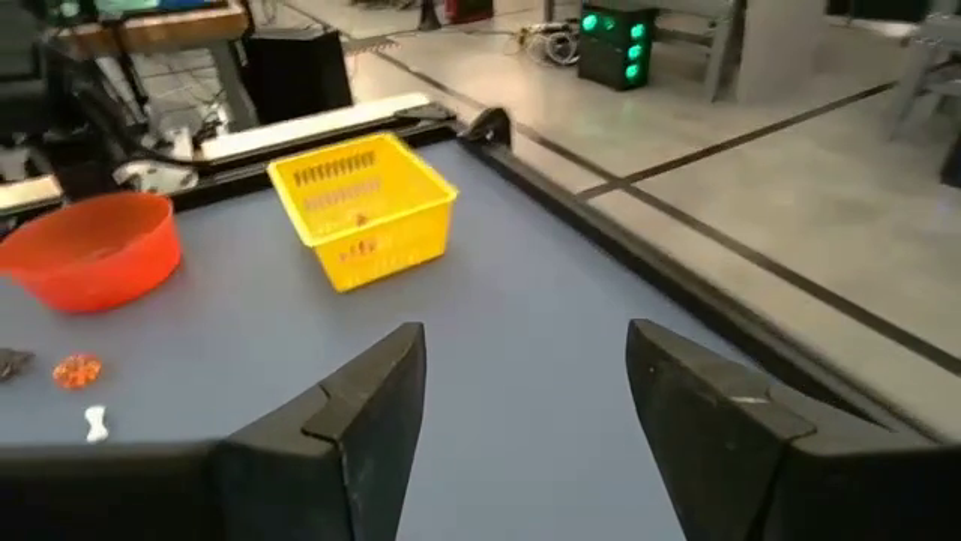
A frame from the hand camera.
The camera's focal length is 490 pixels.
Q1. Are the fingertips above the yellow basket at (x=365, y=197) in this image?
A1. no

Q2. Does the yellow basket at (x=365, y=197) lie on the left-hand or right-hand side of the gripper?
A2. left

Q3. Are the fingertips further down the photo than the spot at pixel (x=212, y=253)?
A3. yes

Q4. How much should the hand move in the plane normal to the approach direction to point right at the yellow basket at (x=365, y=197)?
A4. 116 millimetres left, 45 millimetres down

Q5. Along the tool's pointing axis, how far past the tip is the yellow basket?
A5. 363 millimetres

